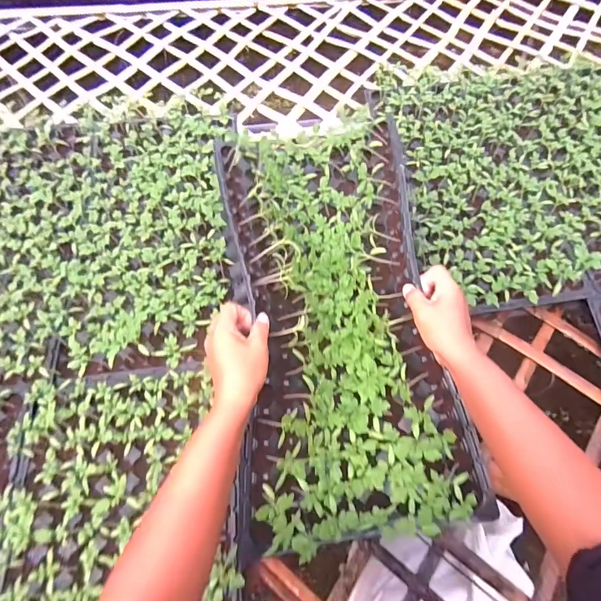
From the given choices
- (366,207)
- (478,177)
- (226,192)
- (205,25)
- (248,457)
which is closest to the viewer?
(248,457)

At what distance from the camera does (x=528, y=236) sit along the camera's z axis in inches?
24.14

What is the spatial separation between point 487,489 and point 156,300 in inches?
20.28

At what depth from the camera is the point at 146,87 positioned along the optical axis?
3.545ft

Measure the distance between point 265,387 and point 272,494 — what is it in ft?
0.38

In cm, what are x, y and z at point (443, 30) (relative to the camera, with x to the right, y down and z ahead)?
(42.0, -75.9, 115.8)

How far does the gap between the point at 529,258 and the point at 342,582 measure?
0.56m

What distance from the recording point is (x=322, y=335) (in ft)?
1.54

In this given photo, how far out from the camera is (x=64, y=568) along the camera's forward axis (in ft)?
1.55

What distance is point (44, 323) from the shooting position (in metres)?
0.59

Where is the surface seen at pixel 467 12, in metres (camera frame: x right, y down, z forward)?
(0.502, -0.832, 1.186)

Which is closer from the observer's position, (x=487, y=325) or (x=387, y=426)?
(x=387, y=426)

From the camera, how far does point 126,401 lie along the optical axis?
21.13 inches

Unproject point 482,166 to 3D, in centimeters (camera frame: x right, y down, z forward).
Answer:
(33.9, -24.1, 70.0)

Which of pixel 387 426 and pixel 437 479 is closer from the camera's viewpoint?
pixel 437 479

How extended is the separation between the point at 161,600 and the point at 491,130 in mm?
870

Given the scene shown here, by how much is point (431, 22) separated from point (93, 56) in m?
0.94

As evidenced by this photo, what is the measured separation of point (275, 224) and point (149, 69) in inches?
33.80

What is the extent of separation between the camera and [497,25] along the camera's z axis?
3.768 ft

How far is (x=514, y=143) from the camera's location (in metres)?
0.74

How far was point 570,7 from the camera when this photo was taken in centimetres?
116.0

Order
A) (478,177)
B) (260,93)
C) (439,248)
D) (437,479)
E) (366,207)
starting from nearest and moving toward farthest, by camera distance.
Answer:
(437,479)
(366,207)
(439,248)
(478,177)
(260,93)

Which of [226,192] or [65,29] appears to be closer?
[226,192]
